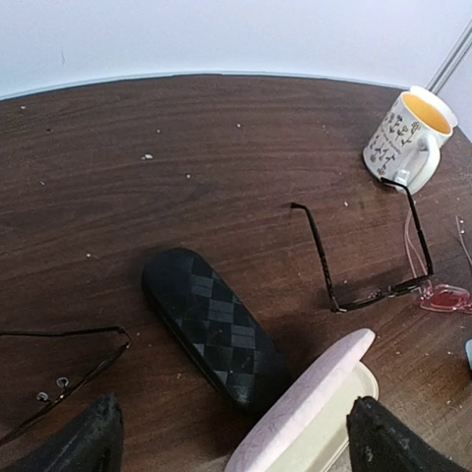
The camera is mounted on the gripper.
Input: What move do the gripper fingers need, in their own frame, to reach the pink case at (286, 420)?
Options: 0.033 meters to the left; 0.092 meters up; 0.064 meters forward | 0.033 meters to the right; 0.092 meters down; 0.064 meters forward | 0.033 meters to the left; 0.092 meters down; 0.064 meters forward | 0.033 meters to the right; 0.092 meters up; 0.064 meters forward
Output: 0.033 meters to the right; 0.092 meters down; 0.064 meters forward
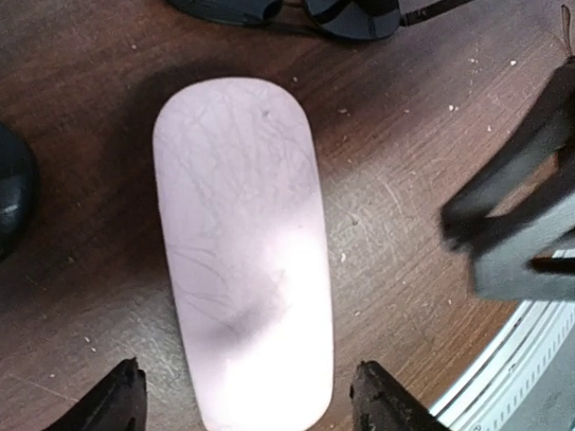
Input: What move do the gripper fingers need, in their own frame, to reach the pink case at (241, 204)?
Options: 0.003 meters to the left; 0.034 meters down; 0.047 meters forward | 0.003 meters to the left; 0.034 meters up; 0.047 meters forward
Output: 0.003 meters to the left; 0.034 meters up; 0.047 meters forward
